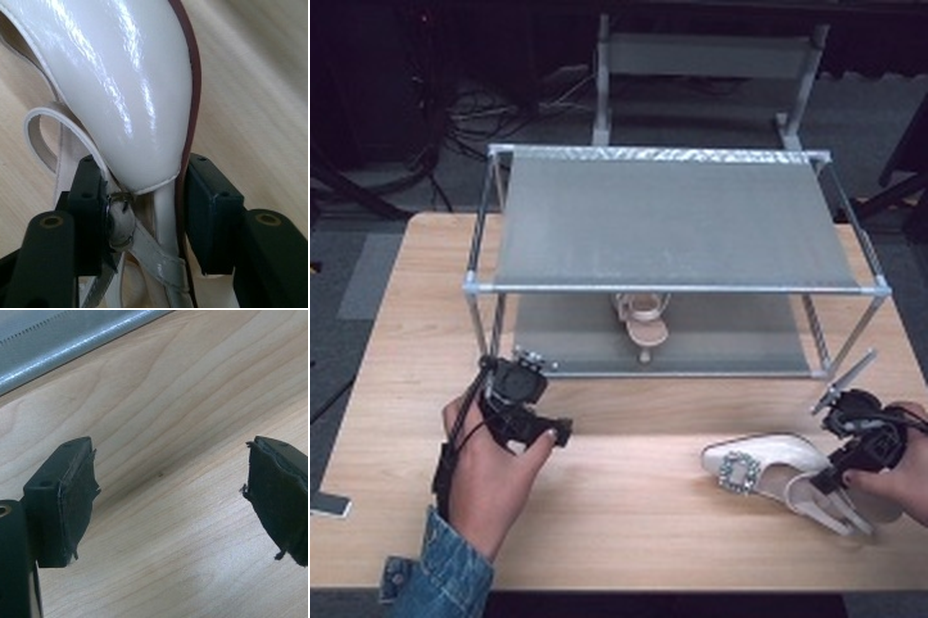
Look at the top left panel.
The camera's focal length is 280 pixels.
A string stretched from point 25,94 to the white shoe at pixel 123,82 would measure 10.2 cm.
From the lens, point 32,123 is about 12.4 cm away.
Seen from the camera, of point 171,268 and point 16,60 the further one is point 16,60.
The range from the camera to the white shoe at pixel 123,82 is 6.7 cm.
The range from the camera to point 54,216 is 6.7 cm.
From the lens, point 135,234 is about 7.8 cm away.
